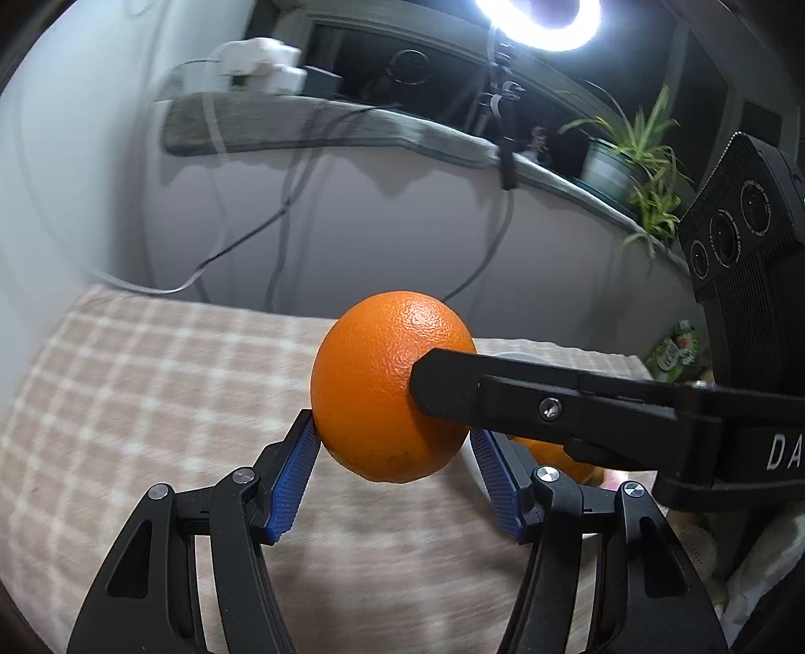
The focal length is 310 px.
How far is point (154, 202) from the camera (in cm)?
30.4
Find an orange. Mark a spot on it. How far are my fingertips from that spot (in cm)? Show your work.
Where the fingertips would meet: at (396, 415), depth ≈ 13.1 cm
Orange: at (373, 427), depth ≈ 9.5 cm
Forward = object depth - fingertip depth = 9.5 - 13.1 = -3.6 cm
Right of the fingertips ≈ -0.7 cm
Down from the fingertips ≈ -0.5 cm
Distance = √(forward² + right² + down²) = √((-3.6)² + (-0.7)² + (-0.5)²) = 3.7 cm
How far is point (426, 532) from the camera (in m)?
0.166
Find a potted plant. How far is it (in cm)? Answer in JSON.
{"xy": [619, 164], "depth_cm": 38.7}
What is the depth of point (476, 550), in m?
0.161
